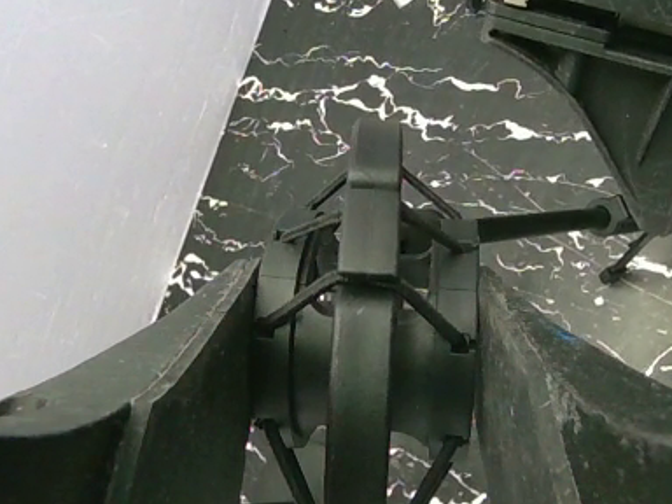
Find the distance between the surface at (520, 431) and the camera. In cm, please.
9.3 centimetres from the camera.

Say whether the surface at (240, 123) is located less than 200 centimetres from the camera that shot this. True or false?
true

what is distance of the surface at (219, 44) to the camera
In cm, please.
I'd say 74.2 centimetres.

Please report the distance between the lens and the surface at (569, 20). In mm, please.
Around 252 millimetres.

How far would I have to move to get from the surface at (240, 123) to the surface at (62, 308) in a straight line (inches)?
Looks like 10.3 inches.

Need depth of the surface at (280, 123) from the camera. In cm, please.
About 71.8 centimetres from the camera.

